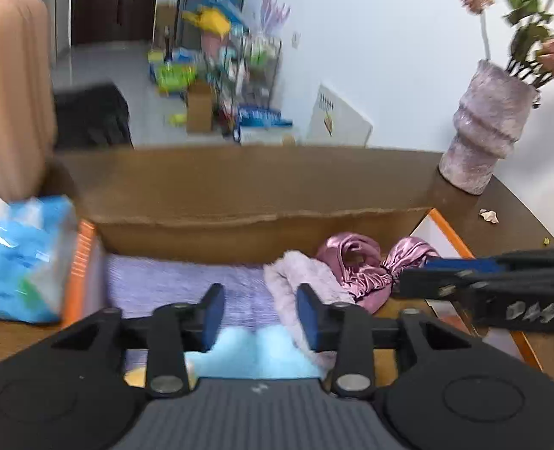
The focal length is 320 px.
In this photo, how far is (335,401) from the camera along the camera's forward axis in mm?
56

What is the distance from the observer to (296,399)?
5.7cm

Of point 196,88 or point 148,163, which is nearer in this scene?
point 148,163

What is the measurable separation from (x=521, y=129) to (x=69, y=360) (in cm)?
63.0

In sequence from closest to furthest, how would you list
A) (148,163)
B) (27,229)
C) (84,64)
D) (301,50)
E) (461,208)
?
(27,229) < (148,163) < (461,208) < (301,50) < (84,64)

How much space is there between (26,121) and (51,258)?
0.150 m

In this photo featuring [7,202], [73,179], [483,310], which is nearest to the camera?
[483,310]

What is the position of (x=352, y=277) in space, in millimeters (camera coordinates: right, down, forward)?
(63, 44, 258)

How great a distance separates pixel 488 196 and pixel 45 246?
2.269ft

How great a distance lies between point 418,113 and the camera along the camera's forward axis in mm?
872

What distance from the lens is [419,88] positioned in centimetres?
84.6

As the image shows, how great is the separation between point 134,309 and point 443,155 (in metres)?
0.582

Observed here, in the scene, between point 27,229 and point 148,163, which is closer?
point 27,229

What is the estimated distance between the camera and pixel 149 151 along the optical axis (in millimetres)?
400

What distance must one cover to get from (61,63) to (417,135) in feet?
11.990

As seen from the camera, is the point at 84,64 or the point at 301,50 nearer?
the point at 301,50

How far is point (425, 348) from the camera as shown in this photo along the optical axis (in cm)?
7.1

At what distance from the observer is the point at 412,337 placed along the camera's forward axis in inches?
3.06

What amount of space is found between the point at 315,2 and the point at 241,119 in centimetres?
74.6

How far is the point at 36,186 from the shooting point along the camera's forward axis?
0.271m

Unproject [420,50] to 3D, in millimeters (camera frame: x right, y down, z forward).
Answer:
(450, -530, 809)

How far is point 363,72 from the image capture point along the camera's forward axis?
107.6 cm

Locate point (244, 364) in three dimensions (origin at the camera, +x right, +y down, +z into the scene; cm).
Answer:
(-1.9, 8.7, 18.5)
